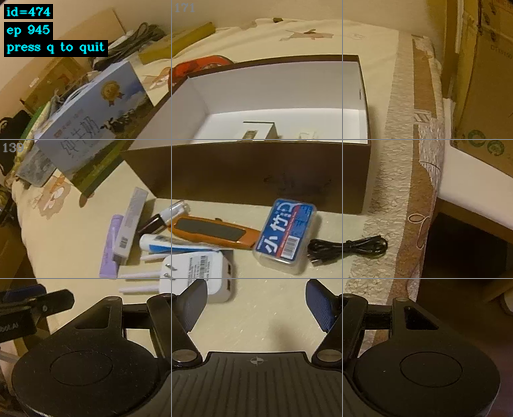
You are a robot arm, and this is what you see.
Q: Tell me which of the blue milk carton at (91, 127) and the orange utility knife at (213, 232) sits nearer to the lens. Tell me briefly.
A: The orange utility knife, I think.
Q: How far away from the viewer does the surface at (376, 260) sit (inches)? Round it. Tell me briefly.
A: Looks like 11 inches.
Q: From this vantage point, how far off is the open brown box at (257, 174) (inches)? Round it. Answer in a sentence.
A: It's 12 inches away.
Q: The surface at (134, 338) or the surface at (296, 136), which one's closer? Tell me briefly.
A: Going with the surface at (134, 338).
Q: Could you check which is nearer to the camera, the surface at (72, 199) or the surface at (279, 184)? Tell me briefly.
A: The surface at (279, 184), it seems.
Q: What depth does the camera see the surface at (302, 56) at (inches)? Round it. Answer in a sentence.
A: It's about 15 inches away.
